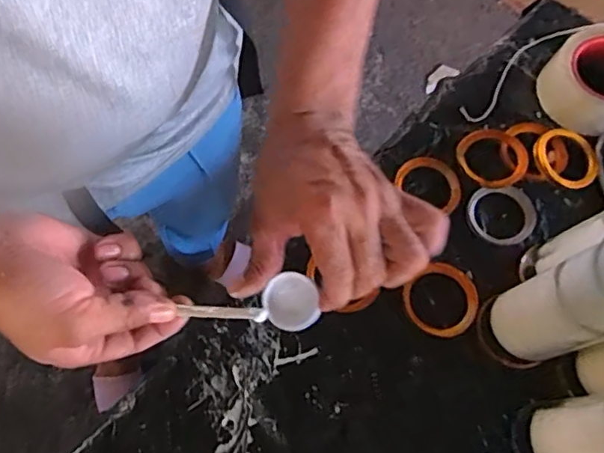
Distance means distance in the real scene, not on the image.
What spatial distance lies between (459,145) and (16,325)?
49.8 centimetres

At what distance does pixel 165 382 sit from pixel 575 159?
0.488m

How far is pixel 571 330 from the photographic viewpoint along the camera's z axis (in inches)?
18.60

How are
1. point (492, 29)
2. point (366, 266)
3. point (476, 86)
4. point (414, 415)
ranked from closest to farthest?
1. point (366, 266)
2. point (414, 415)
3. point (476, 86)
4. point (492, 29)

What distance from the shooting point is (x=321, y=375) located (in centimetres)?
55.0

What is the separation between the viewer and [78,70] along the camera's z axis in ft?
0.848

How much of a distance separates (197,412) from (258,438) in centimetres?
6.1

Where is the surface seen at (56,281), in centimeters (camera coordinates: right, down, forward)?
(-13.4, 3.0, 28.9)

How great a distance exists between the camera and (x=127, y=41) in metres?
0.275

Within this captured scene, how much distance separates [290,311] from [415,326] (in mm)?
215

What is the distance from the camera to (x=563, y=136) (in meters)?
0.658

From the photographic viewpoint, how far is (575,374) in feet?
1.870

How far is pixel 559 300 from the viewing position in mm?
464

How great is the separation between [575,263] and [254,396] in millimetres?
287

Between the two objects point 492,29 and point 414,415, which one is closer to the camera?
point 414,415

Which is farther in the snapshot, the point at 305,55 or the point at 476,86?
the point at 476,86

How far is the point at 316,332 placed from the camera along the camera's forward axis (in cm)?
56.2

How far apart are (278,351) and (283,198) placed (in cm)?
23.5

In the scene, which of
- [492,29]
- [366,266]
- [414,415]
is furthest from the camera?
[492,29]

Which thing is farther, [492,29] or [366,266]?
[492,29]

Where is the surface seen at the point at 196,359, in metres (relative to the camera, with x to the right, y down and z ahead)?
(-0.104, 0.128, 0.533)

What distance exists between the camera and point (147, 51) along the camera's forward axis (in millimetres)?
291

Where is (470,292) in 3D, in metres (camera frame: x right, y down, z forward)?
(0.160, 0.066, 0.592)
